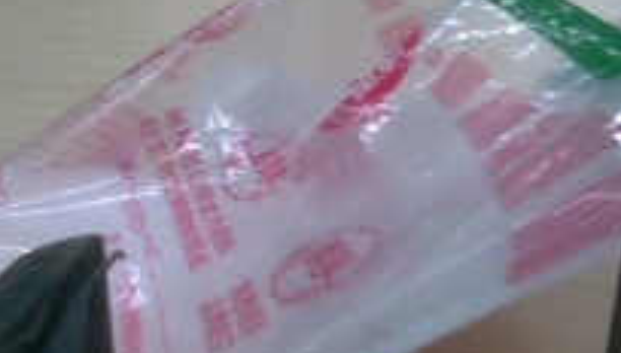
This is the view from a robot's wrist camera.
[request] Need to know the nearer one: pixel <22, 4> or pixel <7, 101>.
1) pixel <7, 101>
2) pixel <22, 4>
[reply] 1
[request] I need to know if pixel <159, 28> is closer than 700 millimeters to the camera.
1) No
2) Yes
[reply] 2
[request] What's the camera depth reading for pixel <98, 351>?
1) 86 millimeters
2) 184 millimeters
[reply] 1
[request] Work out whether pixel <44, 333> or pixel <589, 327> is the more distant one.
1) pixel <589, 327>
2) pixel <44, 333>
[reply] 1
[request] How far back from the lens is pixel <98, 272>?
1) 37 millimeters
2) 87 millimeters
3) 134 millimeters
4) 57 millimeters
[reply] 2
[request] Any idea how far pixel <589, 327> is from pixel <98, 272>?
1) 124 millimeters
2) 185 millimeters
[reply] 1
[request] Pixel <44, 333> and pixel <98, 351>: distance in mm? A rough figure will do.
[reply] 14 millimeters
